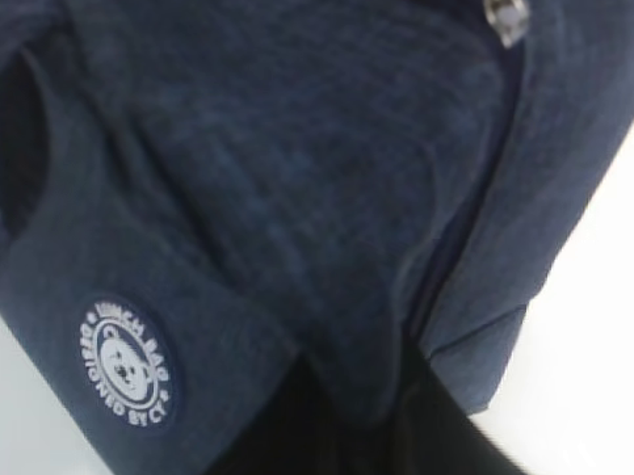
the surface at (607, 209) → the surface at (529, 458) length:
122 millimeters.
the surface at (529, 458) rearward offset from the surface at (261, 471):
180 millimeters.
depth reading for the surface at (607, 209):
301 millimeters.
the surface at (595, 257) camera depth:
290 millimeters.
measured distance the surface at (618, 159) to the surface at (33, 440):
284 millimeters.
the surface at (524, 421) to the surface at (595, 257) dist:
83 millimeters.
